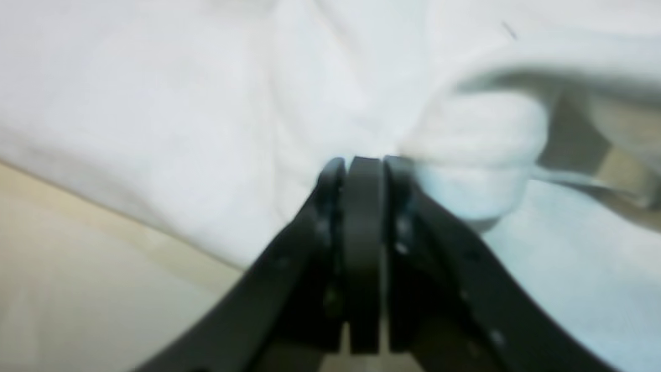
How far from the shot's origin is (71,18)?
0.170m

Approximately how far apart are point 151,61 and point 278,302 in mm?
117

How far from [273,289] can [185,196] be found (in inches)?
3.15

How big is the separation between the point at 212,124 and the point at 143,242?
0.043 meters

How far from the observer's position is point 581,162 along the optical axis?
0.120 meters

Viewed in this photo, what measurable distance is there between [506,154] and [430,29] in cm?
5.2

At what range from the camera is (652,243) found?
0.391ft

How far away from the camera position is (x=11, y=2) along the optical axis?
174 mm

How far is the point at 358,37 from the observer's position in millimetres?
140

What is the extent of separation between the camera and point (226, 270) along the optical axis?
0.149 m

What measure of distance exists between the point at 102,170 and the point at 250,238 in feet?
0.167

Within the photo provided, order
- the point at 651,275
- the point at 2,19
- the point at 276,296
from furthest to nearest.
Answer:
the point at 2,19
the point at 651,275
the point at 276,296

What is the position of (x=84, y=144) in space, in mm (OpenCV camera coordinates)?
(-74, -12, 155)

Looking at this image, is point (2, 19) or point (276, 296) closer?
point (276, 296)

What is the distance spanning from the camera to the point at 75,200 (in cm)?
16.2

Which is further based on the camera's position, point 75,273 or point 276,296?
point 75,273

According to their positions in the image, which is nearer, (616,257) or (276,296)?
(276,296)

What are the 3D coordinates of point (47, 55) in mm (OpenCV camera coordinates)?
(-90, -42, 167)

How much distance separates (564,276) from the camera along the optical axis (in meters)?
0.122

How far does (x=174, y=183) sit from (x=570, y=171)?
0.117 m

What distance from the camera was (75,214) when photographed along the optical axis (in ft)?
0.531

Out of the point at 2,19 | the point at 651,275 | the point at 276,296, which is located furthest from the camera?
the point at 2,19

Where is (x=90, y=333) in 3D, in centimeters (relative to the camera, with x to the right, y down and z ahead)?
(-7.5, 4.8, 15.8)
